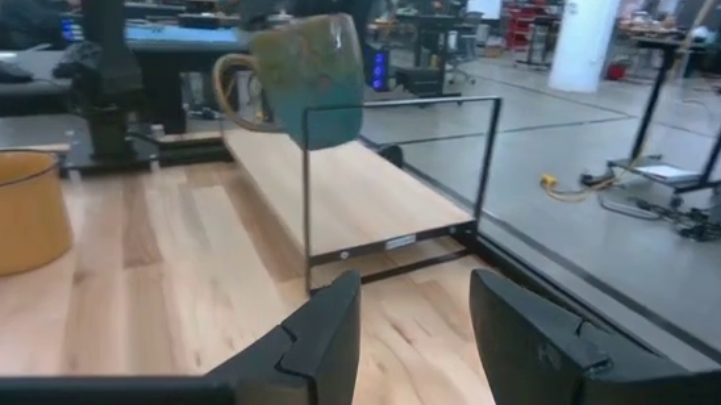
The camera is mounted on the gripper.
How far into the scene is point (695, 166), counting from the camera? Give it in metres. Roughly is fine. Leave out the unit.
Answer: 3.2
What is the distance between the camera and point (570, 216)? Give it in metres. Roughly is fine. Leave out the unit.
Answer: 2.6
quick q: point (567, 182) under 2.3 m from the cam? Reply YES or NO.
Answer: NO
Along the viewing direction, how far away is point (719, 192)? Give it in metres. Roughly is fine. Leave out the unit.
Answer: 2.6
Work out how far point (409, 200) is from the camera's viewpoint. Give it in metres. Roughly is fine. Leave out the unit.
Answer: 0.5
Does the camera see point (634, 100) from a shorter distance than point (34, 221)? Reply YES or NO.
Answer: NO
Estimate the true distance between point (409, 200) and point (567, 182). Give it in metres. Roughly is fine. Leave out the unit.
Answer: 3.0
